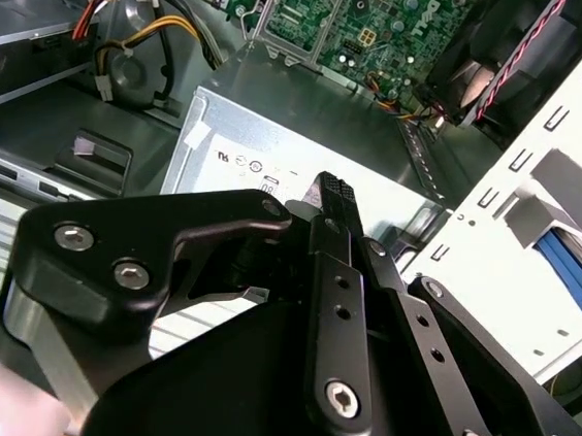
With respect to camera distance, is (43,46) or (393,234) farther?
(43,46)

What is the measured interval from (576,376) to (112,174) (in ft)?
6.704

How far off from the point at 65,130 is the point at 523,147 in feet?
0.952

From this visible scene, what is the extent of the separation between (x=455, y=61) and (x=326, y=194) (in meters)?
0.159

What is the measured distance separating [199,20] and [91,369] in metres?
0.294

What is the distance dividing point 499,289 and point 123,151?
0.406 metres

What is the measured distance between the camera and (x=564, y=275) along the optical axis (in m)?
0.313

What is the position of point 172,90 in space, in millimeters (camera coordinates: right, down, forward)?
(-99, -108, 347)

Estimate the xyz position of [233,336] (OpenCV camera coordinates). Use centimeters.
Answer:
(-1.1, 2.2, 7.7)

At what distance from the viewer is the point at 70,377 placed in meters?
0.067

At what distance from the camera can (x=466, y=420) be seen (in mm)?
68

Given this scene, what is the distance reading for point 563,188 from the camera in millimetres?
322

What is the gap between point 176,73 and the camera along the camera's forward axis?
34.0 cm

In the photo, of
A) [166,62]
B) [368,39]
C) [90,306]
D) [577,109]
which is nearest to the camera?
[90,306]

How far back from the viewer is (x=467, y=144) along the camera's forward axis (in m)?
0.249

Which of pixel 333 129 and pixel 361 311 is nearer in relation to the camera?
pixel 361 311

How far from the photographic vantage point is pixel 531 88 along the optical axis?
0.177 metres

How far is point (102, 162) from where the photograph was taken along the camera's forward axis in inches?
8.79

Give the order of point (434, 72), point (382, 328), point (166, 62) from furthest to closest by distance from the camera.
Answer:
point (166, 62)
point (434, 72)
point (382, 328)

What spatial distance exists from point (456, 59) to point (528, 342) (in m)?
0.388

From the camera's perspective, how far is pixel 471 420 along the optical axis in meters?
0.068

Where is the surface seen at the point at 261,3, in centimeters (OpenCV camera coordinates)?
(-2.1, -15.2, 28.9)

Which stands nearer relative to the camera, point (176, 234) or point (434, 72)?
point (176, 234)
